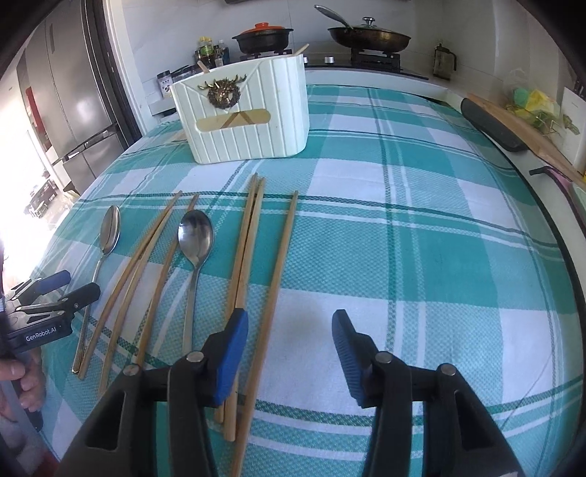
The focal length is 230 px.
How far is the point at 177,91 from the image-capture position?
0.624ft

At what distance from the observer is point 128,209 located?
0.810ft

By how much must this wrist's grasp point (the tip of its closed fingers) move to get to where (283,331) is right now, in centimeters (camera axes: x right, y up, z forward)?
(-0.4, -1.2, 0.5)

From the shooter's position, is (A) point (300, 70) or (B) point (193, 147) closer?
(A) point (300, 70)

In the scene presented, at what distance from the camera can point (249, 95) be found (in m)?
0.196

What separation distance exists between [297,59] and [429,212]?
0.702 feet

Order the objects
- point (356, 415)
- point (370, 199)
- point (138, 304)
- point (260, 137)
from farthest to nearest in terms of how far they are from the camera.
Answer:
1. point (260, 137)
2. point (370, 199)
3. point (138, 304)
4. point (356, 415)

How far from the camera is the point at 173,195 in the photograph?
245 millimetres

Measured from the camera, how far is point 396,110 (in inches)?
14.34

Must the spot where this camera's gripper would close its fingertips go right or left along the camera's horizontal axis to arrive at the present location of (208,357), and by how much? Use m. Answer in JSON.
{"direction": "left", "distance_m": 0.032}

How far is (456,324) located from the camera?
0.382 feet

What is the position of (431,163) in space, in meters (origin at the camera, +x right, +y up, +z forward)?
(0.183, 0.115, 0.230)

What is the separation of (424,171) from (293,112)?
0.550ft

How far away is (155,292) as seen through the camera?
0.156m

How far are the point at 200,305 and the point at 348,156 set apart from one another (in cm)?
22.9

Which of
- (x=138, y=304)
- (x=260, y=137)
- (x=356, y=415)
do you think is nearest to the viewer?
(x=356, y=415)

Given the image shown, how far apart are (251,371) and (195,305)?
64mm

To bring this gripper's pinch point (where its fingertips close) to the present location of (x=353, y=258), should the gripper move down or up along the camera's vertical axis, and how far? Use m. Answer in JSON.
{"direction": "up", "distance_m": 0.033}

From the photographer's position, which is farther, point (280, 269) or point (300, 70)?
point (300, 70)

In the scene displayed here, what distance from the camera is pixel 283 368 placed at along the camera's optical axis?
0.120 meters

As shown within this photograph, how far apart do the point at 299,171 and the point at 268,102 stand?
8.7cm

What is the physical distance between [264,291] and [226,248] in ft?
0.177

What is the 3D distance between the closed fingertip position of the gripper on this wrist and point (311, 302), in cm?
2.0

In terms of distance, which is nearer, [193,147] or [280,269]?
[280,269]

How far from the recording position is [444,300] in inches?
5.09

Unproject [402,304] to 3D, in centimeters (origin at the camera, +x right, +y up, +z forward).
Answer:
(7.6, -3.4, 13.4)

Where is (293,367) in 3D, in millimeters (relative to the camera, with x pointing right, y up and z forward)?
(3, -66, 120)
